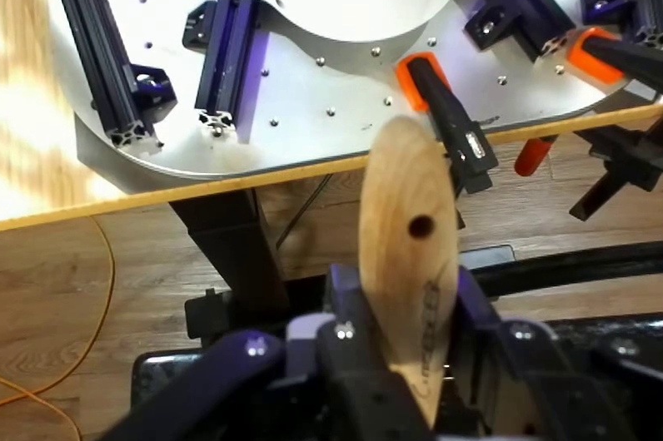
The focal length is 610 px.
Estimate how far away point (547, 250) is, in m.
1.297
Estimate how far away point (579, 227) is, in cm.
130.9
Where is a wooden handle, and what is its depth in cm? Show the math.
Location: (409, 265)
Edge pixels: (360, 272), (457, 270)
Size in the image = sqrt((457 - 360)^2 + (272 - 270)^2) = 97 px
Real size: about 2.3 cm
Distance from the camera = focal length * real size / size in the image = 610 * 2.3 / 97 = 14.5 cm
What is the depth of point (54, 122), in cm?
44.2
